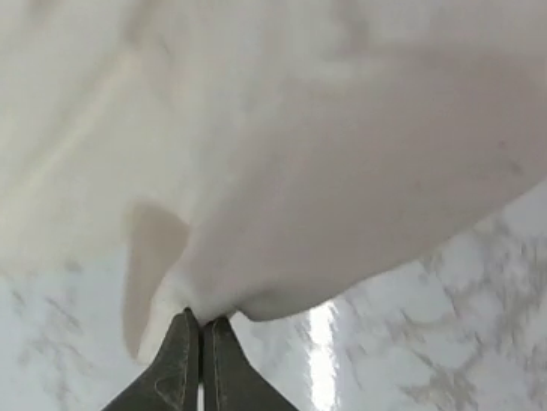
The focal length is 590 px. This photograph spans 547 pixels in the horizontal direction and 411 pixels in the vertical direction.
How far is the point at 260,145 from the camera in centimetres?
30.9

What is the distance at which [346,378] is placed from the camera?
0.298m

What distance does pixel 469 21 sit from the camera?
0.876 feet

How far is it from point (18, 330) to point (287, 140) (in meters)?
0.240

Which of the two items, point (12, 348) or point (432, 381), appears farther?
point (12, 348)

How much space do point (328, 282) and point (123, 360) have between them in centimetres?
14.7

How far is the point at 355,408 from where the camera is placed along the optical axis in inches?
11.68

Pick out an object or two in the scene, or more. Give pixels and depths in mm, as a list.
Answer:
- cloth [229,80]: 315 mm

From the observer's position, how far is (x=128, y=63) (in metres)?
0.341

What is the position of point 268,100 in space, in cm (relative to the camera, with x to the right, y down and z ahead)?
(-0.3, -5.4, 30.7)

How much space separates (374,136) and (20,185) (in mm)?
240

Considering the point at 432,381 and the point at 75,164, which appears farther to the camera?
the point at 75,164

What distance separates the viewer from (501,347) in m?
0.268

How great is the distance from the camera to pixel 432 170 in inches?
10.82

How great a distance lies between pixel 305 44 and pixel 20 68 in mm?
198

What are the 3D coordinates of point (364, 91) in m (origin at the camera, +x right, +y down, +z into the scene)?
(0.042, -0.053, 0.286)

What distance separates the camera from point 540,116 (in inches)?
10.14

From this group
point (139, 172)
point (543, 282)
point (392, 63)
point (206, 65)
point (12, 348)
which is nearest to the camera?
point (543, 282)
